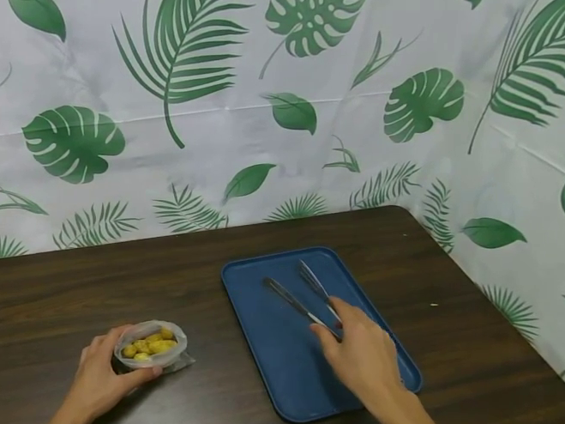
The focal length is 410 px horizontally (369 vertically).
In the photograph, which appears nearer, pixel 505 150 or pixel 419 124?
pixel 505 150

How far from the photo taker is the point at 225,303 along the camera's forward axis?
669mm

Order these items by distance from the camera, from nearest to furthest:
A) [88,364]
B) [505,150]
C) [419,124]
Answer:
1. [88,364]
2. [505,150]
3. [419,124]

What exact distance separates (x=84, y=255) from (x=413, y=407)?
582mm

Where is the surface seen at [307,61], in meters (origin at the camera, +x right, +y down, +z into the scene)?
(0.034, -0.249, 0.657)

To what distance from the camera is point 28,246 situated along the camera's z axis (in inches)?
26.55

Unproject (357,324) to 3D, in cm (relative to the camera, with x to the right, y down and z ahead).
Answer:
(9.0, 15.5, 53.0)

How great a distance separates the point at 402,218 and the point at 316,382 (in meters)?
0.47

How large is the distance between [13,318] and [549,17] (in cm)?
86.8

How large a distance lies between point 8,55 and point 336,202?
649 millimetres

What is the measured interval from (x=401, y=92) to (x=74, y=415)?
0.74 metres

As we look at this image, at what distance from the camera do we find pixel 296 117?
28.26 inches

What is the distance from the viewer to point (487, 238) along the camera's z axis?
2.522ft

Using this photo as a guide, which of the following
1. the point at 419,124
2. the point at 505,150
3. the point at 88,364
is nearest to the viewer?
the point at 88,364

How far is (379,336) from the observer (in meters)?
0.53

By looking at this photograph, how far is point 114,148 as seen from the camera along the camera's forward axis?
61.7cm

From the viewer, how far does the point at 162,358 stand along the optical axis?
531 millimetres

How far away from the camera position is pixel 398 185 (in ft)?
3.08

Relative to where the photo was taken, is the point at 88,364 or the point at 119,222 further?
the point at 119,222

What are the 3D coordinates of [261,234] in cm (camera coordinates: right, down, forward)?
(-4.3, 5.1, 83.8)

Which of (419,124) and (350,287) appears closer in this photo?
(350,287)

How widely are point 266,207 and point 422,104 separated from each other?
1.104ft

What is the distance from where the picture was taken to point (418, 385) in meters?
0.61
